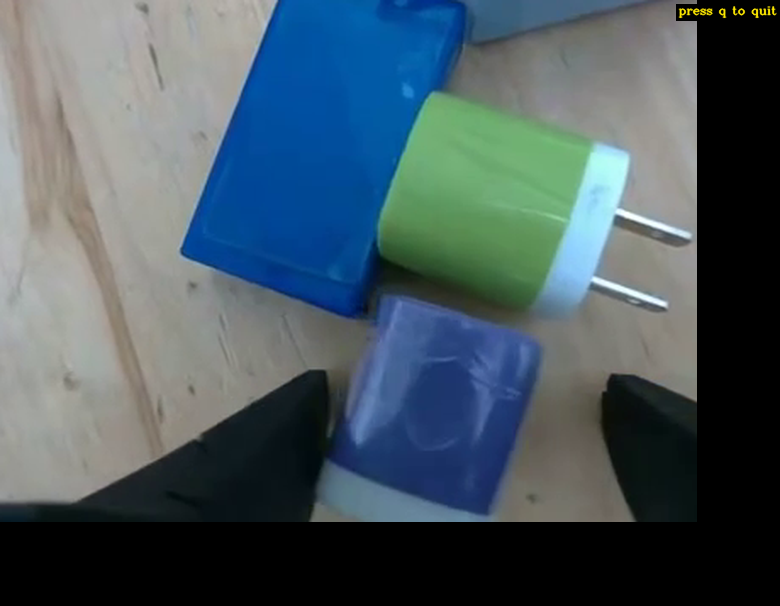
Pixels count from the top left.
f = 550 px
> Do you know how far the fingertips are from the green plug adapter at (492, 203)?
4.0 cm
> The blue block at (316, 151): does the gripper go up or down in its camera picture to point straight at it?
Up
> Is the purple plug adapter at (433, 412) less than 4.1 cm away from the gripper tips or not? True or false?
True
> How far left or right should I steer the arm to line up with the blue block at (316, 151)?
Left: 2.7 cm
